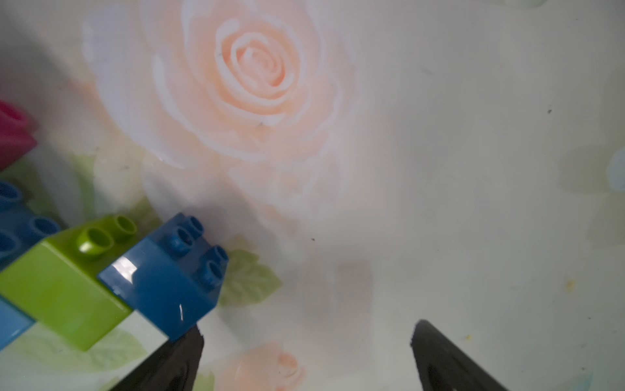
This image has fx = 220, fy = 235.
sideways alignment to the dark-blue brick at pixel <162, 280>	left: 50 mm
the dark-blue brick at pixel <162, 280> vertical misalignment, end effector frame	up: 33 mm
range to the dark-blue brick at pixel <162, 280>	75 mm
